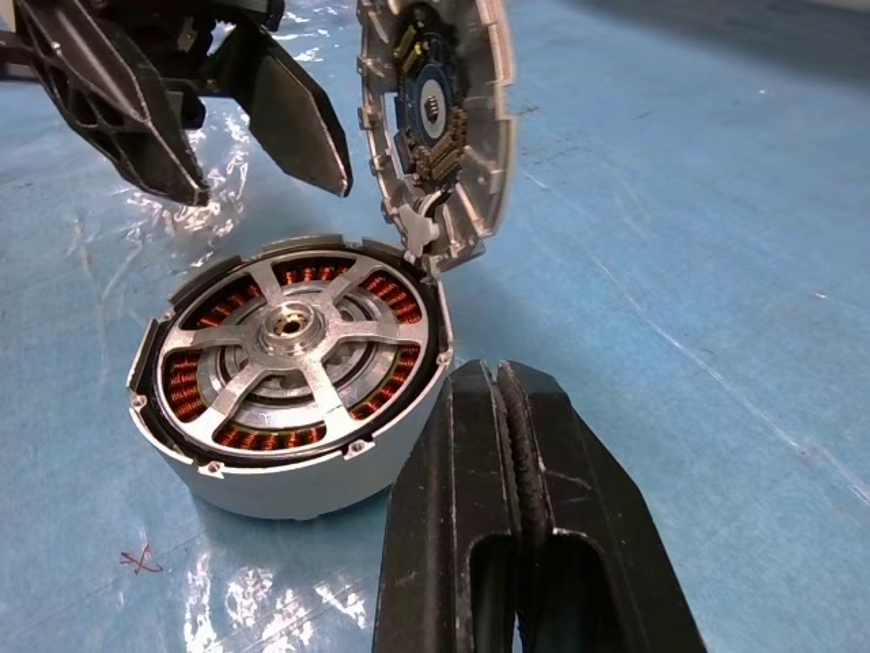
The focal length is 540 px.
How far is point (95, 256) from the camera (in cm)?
25.4
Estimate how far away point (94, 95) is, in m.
0.130
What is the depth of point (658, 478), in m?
0.158
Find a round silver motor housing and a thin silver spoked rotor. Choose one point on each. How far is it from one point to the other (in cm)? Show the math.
Round silver motor housing: at (272, 483), depth ≈ 13.0 cm
Thin silver spoked rotor: at (290, 338), depth ≈ 15.5 cm
Gap across the image ≈ 3.5 cm
Depth gap = 15.5 - 13.0 = 2.5 cm
Total distance = √(gap across the image² + depth gap²) = √(3.5² + 2.5²) = 4.3 cm
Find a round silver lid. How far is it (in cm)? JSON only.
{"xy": [441, 129], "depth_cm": 15.2}
